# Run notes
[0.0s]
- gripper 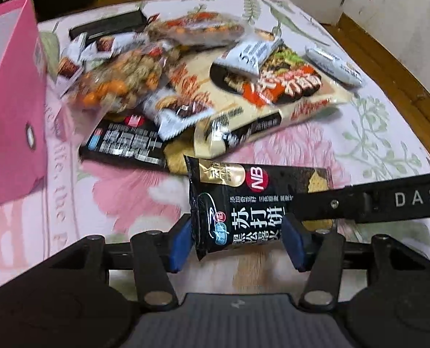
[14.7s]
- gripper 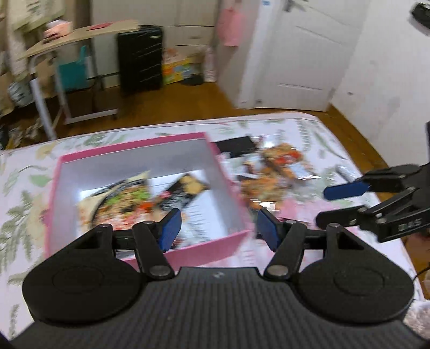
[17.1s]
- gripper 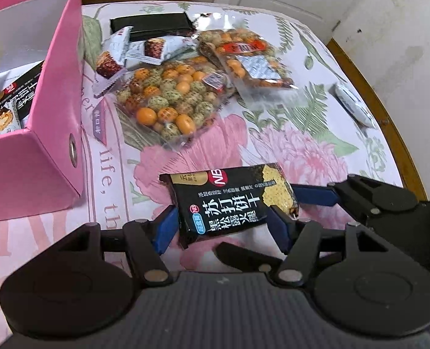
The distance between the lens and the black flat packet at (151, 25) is 258 millimeters.
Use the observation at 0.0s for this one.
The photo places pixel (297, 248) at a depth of 109 millimeters.
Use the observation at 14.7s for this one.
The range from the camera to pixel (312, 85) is 1489 millimeters.
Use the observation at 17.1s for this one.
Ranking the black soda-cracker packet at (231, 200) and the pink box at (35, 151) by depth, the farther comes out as the black soda-cracker packet.
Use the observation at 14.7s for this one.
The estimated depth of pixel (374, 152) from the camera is 1321 millimeters.
